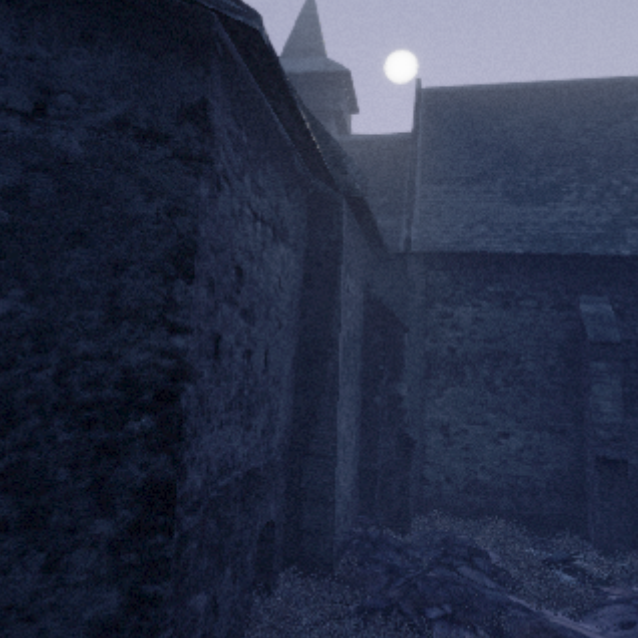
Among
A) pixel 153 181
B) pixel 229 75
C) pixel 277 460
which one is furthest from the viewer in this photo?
pixel 277 460

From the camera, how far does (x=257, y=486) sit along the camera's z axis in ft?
30.2

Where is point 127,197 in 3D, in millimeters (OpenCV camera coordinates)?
(-1783, -1129, 5671)

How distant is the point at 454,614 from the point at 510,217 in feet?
36.7

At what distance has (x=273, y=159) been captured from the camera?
9.18 metres

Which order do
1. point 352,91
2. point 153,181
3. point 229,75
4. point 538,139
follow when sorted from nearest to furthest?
1. point 153,181
2. point 229,75
3. point 538,139
4. point 352,91

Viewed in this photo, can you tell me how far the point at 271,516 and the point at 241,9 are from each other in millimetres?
7496

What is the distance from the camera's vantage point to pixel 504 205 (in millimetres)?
18685

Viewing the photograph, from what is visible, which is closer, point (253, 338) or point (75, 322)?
point (75, 322)

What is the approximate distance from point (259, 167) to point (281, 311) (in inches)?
101

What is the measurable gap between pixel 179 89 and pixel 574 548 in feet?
46.2

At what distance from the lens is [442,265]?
17987 mm

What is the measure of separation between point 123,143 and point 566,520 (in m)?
15.1

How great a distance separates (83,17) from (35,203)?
186cm

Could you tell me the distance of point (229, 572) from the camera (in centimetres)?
796

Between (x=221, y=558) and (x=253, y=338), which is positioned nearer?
(x=221, y=558)

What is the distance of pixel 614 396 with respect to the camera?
53.2ft

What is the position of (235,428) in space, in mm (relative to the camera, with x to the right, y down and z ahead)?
(-1030, 1242, 7829)

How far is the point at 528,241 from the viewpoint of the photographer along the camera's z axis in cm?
1754

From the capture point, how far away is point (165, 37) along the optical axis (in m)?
5.92

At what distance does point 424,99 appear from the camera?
2182 centimetres

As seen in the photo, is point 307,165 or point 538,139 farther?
point 538,139

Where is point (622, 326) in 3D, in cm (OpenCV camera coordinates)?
(723, -2, 1725)
